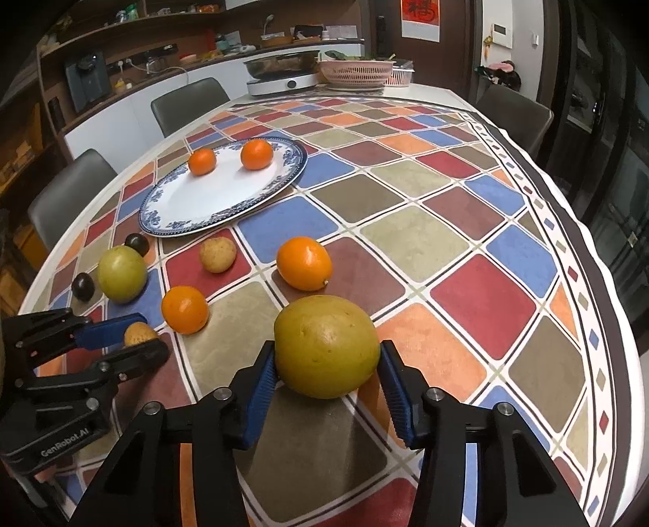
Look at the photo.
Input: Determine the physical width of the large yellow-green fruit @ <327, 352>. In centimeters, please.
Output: 4.5
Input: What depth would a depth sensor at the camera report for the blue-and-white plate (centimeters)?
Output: 24.3
